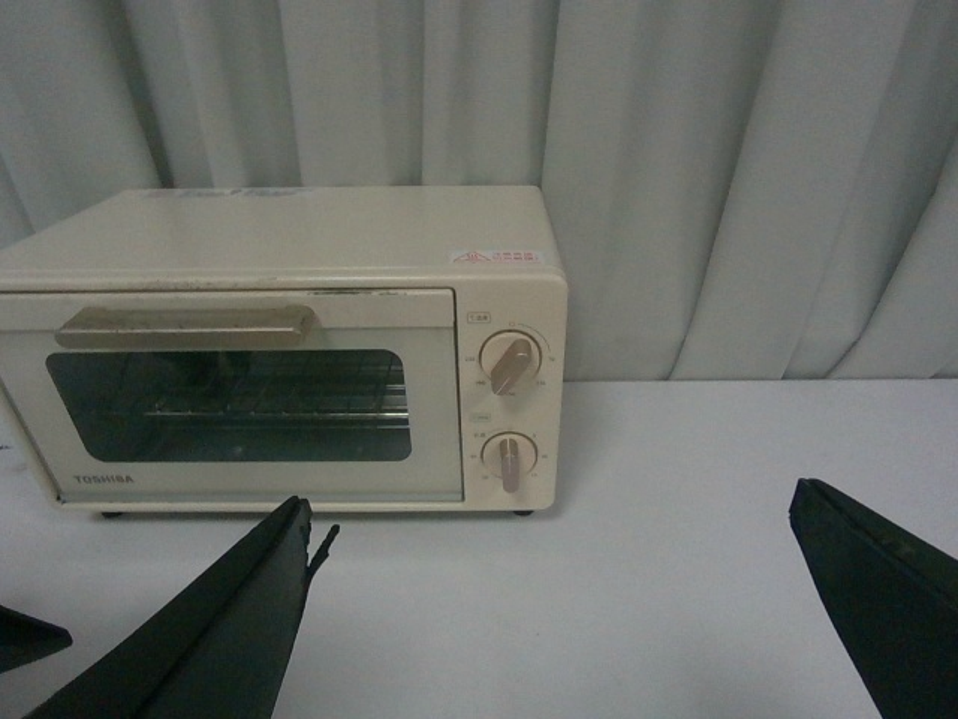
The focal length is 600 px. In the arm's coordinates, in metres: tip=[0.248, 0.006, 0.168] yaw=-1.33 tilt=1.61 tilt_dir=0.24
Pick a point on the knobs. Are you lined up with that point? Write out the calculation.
Knobs: at (515, 364)
Where the gripper would land if it went straight down: below the picture
Gap right in the picture ≈ 0.011 m
Gap up in the picture ≈ 0.229 m
Picture right, in the arm's axes = (cos(yaw), sin(yaw)) = (cos(-1.33), sin(-1.33)) = (0.238, -0.971)
Picture up, in the arm's axes = (-sin(yaw), cos(yaw)) = (0.971, 0.238)
Move = gap right × picture right + gap up × picture up = 0.011 × (0.238, -0.971) + 0.229 × (0.971, 0.238) = (0.225, 0.044) m
New position = tip + move = (0.248, 0.006) + (0.225, 0.044) = (0.473, 0.050) m
Length of the move = √(0.225² + 0.044²) = 0.229 m
Lined up (within 0.02 m)? 0.229 ≥ 0.02, so no
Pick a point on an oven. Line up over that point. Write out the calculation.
Oven: at (285, 345)
Where the gripper would land if it went straight down: below the picture
Gap right in the picture ≈ -0.113 m
Gap up in the picture ≈ 0.207 m
Picture right, in the arm's axes = (cos(yaw), sin(yaw)) = (cos(-1.33), sin(-1.33)) = (0.238, -0.971)
Picture up, in the arm's axes = (-sin(yaw), cos(yaw)) = (0.971, 0.238)
Move = gap right × picture right + gap up × picture up = -0.113 × (0.238, -0.971) + 0.207 × (0.971, 0.238) = (0.174, 0.159) m
New position = tip + move = (0.248, 0.006) + (0.174, 0.159) = (0.422, 0.165) m
Length of the move = √(0.174² + 0.159²) = 0.236 m
Already lined up (within 0.02 m)? 0.236 ≥ 0.02, so no
